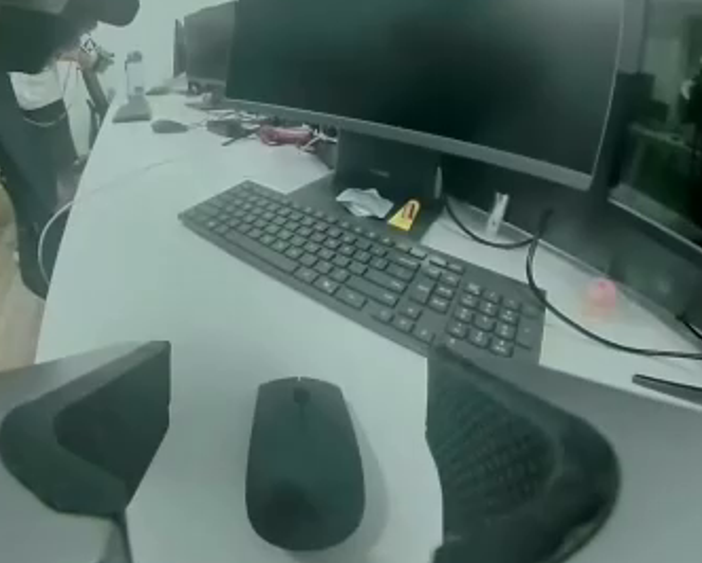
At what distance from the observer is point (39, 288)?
25.39 inches

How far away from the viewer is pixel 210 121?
2.630ft

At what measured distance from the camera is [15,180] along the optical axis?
17.54 inches

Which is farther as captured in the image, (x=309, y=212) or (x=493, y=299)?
(x=309, y=212)

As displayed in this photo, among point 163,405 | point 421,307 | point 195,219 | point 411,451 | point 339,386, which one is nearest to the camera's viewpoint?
point 163,405

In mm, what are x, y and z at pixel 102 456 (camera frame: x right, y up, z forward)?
(-54, -44, 60)

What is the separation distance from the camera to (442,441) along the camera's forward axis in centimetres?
8.7

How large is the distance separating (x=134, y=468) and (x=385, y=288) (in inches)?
10.19

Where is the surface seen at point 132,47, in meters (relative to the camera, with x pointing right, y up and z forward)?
(-1.751, 1.808, 1.713)

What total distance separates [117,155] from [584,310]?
2.838 ft

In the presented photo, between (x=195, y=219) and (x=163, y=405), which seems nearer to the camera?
(x=163, y=405)

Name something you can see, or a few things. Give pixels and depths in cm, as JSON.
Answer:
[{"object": "white desk", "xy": [146, 282], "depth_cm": 28.3}, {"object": "flat black keyboard", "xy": [358, 261], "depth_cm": 34.0}, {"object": "black oval computer mouse", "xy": [305, 468], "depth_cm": 15.8}, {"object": "big dark-screened monitor", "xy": [432, 28], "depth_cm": 29.2}]

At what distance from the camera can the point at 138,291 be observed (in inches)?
10.67

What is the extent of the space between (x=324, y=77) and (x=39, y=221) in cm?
73.3

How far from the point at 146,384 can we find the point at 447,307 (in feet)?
0.855

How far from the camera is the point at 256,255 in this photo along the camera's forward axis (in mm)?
329

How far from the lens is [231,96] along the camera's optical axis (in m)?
0.445

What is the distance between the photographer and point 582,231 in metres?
0.398
